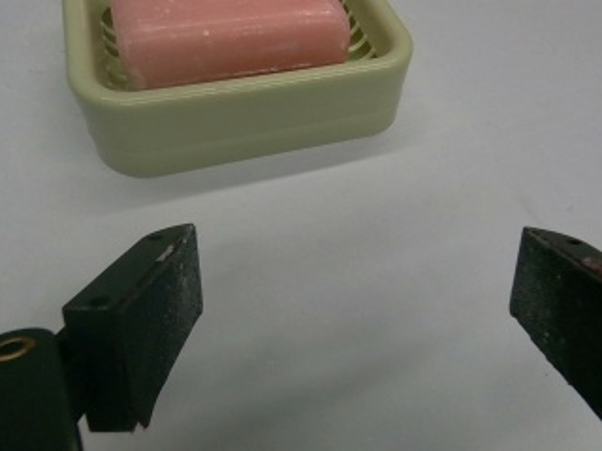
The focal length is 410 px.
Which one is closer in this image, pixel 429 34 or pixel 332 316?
pixel 332 316

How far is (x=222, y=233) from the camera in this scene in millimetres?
143

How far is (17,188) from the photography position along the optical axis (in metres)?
0.146

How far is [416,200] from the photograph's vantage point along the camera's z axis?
156 millimetres

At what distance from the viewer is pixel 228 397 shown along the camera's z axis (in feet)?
0.381

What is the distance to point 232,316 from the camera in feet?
0.420

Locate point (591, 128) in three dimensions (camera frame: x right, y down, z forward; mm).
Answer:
(136, -45, 185)

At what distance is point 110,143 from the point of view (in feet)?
0.456

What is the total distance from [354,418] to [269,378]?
0.088ft

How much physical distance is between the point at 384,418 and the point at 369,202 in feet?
0.245

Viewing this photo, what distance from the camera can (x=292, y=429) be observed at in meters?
0.113

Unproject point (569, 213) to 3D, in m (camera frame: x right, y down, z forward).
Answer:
(0.107, -0.005, 0.159)

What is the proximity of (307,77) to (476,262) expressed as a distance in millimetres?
88

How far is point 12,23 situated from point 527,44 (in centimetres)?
25.5

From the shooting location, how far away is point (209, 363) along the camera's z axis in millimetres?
120

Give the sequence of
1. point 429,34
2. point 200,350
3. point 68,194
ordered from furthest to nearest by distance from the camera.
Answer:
point 429,34, point 68,194, point 200,350

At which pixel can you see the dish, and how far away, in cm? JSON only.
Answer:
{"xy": [247, 104], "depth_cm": 13.8}

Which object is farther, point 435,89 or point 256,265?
point 435,89

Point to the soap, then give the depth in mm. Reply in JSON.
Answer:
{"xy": [232, 36], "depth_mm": 131}
